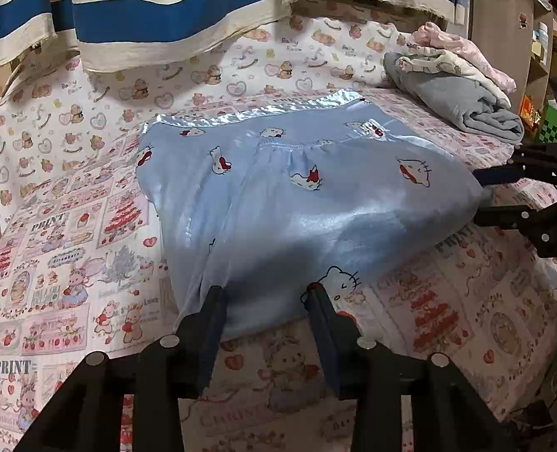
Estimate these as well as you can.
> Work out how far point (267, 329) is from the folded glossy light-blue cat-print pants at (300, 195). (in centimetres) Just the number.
6.9
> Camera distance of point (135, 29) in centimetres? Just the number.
21.3
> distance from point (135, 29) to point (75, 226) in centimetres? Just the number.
25.1
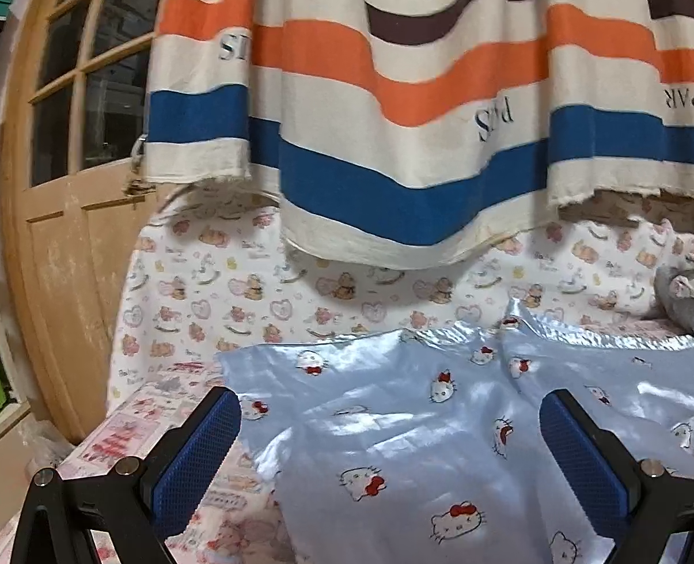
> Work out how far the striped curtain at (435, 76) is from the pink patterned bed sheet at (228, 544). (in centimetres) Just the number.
46.5
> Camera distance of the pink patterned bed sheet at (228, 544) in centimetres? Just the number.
15.6
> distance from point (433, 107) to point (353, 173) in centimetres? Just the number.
11.7
